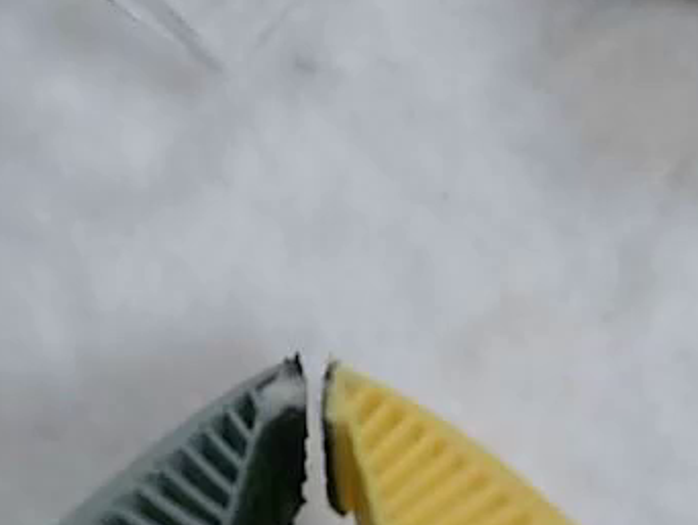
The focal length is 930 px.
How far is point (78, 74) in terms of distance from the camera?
8.19 inches

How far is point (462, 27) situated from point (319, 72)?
0.032 meters

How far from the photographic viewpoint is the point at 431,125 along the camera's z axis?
0.640 feet

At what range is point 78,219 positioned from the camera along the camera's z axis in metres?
0.205

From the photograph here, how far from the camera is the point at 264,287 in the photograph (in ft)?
0.650

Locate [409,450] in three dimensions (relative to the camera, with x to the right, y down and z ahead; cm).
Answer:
(0.7, 2.3, 11.6)

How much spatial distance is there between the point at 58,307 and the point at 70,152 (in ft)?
0.114

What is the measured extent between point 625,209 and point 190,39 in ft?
0.328

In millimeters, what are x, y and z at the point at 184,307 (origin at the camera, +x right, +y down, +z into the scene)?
(-35, 10, 201)

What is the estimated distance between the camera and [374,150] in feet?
0.643

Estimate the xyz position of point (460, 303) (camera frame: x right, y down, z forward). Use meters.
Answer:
(0.023, 0.008, 0.193)

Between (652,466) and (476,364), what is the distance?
0.129ft

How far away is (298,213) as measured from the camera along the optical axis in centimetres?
19.8

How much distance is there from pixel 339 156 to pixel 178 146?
1.41 inches

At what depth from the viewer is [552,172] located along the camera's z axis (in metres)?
0.192

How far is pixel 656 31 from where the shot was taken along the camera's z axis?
7.53 inches

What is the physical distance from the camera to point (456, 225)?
0.634 ft

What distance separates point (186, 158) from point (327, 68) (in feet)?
0.120
